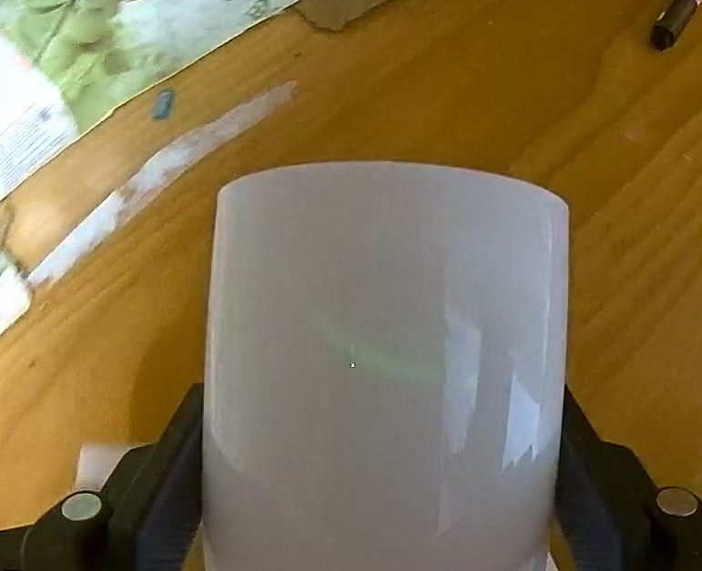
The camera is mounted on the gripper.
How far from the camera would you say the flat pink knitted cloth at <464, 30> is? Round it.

I don't see a flat pink knitted cloth.

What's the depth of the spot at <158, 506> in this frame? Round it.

It's 8 centimetres away.

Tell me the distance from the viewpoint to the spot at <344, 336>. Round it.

8 centimetres.

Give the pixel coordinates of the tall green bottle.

I don't see the tall green bottle anywhere in the frame.

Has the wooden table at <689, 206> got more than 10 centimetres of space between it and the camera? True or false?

true

